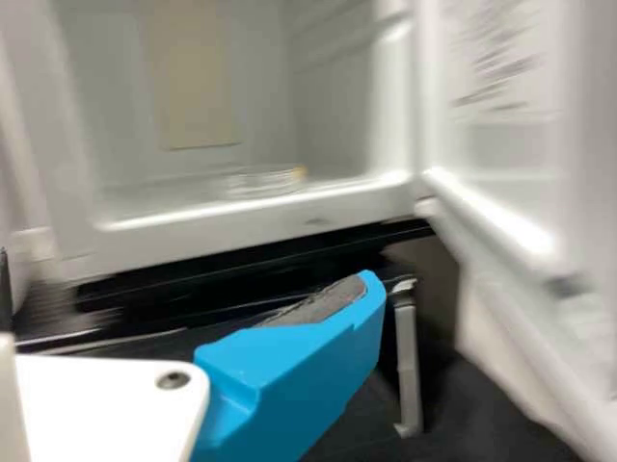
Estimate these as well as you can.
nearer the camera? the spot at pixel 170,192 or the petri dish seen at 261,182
the petri dish seen at 261,182
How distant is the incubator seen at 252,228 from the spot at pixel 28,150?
approx. 15.5 cm
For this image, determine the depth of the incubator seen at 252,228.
approx. 34.0 cm
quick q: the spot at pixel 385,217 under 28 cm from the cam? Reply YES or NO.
NO
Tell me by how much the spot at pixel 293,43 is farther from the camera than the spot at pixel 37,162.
approx. 29.8 cm
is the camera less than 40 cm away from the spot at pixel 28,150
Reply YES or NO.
YES
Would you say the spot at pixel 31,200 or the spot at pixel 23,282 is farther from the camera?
the spot at pixel 23,282
